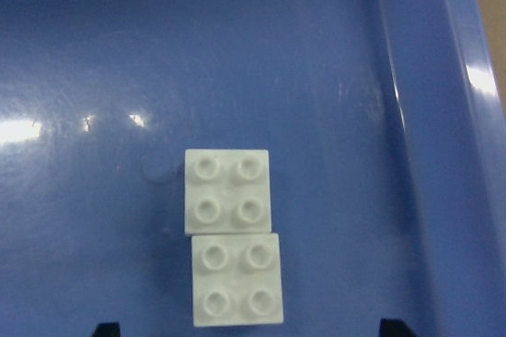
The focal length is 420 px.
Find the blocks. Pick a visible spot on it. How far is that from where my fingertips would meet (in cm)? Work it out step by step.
Where the fingertips would meet: pixel (247, 331), depth ≈ 16.0 cm
Blocks: pixel (232, 238), depth ≈ 15.3 cm
Ahead = object depth - fingertip depth = 15.3 - 16.0 = -0.7 cm
Right of the fingertips ≈ -0.6 cm
Down from the fingertips ≈ -3.6 cm
Total distance = √(ahead² + right² + down²) = √((-0.7)² + (-0.6)² + (-3.6)²) = 3.7 cm
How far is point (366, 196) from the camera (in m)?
0.18
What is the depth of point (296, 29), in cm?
19.3
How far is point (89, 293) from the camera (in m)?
0.16
